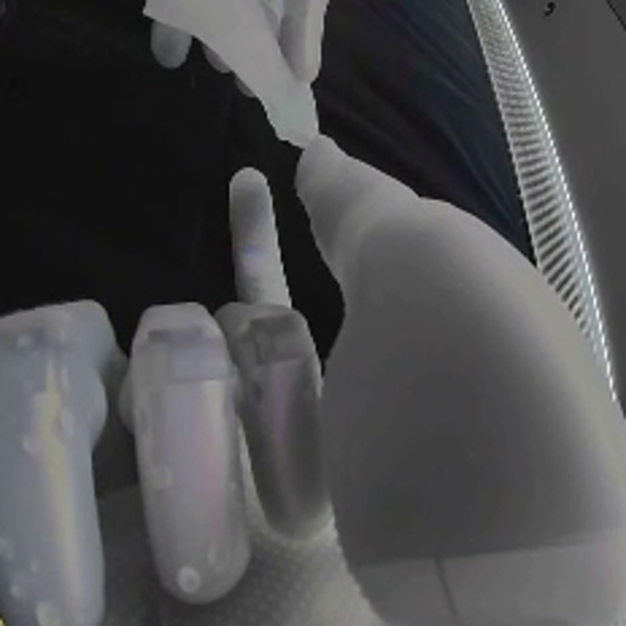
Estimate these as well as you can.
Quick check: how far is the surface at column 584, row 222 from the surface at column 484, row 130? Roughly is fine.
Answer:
A straight line from the surface at column 584, row 222 to the surface at column 484, row 130 would be 58 centimeters long.
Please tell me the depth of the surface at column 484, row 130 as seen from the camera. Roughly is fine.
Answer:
From where the picture was taken, the surface at column 484, row 130 is about 149 centimeters away.
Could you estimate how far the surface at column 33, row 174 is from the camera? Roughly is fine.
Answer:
Seen from the camera, the surface at column 33, row 174 lies at a depth of 50 centimeters.
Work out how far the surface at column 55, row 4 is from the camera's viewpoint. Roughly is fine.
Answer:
From the lens, the surface at column 55, row 4 is about 57 centimeters away.
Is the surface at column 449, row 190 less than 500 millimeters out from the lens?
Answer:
no
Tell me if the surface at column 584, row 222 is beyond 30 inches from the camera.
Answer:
yes
